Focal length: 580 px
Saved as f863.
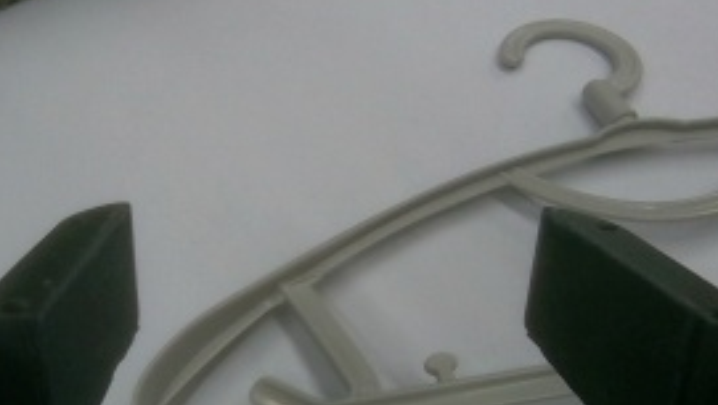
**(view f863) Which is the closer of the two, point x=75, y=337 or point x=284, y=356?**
The nearer one is point x=75, y=337.

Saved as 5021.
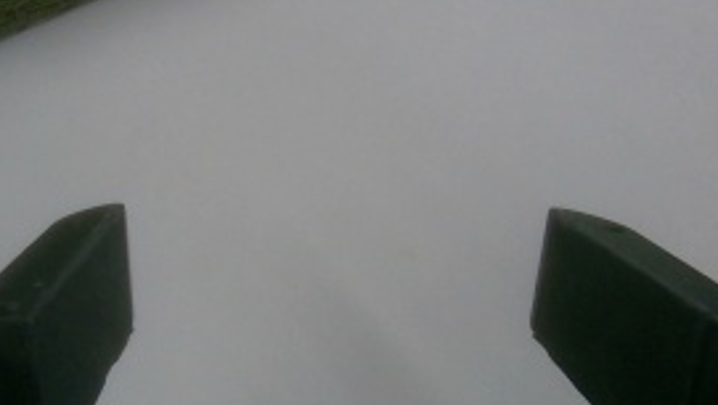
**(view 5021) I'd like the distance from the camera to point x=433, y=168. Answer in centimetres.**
It's about 26.9 centimeters away.

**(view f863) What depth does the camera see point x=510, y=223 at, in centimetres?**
That's 24.2 centimeters.

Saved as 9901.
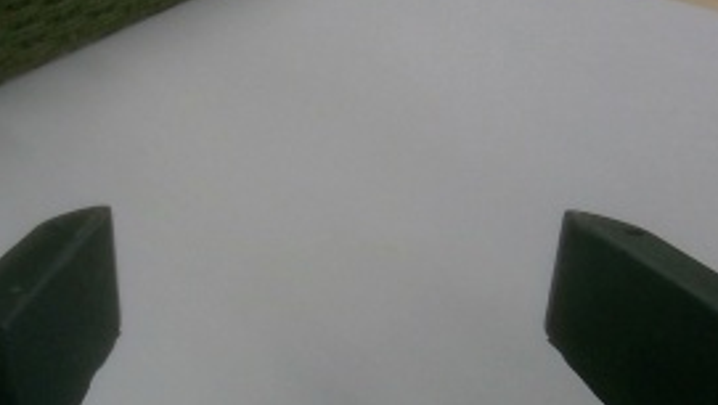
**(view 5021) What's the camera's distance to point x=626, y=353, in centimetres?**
The camera is 8.5 centimeters from point x=626, y=353.

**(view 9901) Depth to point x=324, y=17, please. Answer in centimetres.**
It's 40.5 centimeters away.

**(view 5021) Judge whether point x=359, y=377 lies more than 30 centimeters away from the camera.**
No.

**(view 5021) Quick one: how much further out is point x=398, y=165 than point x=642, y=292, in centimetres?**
18.7 centimeters farther.

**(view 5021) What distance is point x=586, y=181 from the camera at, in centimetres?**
Maybe 26.7 centimeters.

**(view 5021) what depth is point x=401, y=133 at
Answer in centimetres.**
28.2 centimeters or so.

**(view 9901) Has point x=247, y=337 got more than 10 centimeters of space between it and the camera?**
Yes.

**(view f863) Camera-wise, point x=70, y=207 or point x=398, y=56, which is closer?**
Point x=70, y=207 is in front.

